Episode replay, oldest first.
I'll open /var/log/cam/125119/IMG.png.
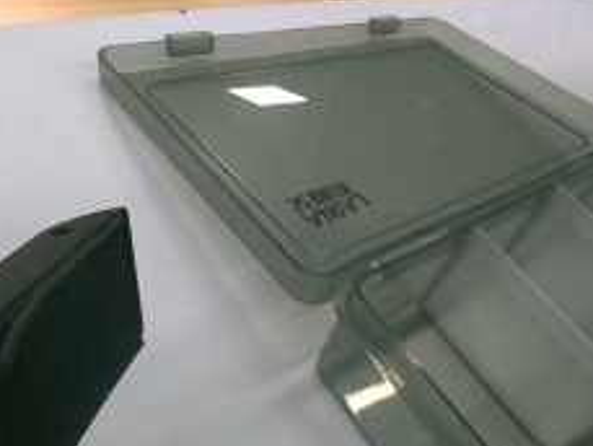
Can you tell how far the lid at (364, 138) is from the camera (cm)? approximately 24.2cm
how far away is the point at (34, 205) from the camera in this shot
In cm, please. approximately 17.7cm
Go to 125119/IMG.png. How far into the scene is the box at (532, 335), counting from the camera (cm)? approximately 15.1cm
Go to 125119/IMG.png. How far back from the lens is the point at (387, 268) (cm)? approximately 13.6cm
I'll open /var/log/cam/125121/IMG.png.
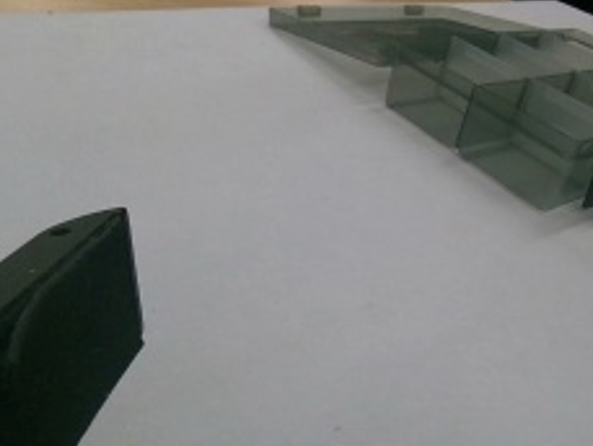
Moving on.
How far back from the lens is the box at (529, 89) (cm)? approximately 30.4cm
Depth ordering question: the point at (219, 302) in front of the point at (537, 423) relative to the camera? no
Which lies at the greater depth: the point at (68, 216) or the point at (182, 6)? the point at (182, 6)
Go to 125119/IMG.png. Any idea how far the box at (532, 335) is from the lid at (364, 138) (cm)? approximately 11.9cm
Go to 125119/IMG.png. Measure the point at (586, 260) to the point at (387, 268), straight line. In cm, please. approximately 8.9cm
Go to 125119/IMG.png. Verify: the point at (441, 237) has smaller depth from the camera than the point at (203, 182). yes
